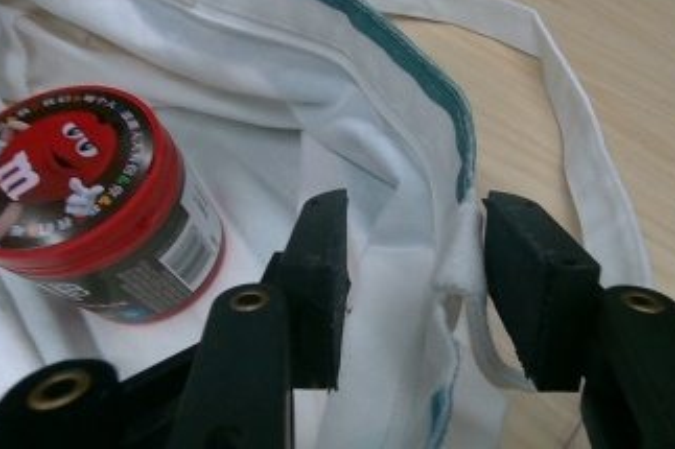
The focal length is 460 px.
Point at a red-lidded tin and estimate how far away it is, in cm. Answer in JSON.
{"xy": [78, 203], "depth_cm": 13.0}
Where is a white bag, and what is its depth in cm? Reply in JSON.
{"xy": [306, 105], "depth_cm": 19.3}
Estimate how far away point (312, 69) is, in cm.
17.9
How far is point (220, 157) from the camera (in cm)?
22.8
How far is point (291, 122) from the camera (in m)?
0.212
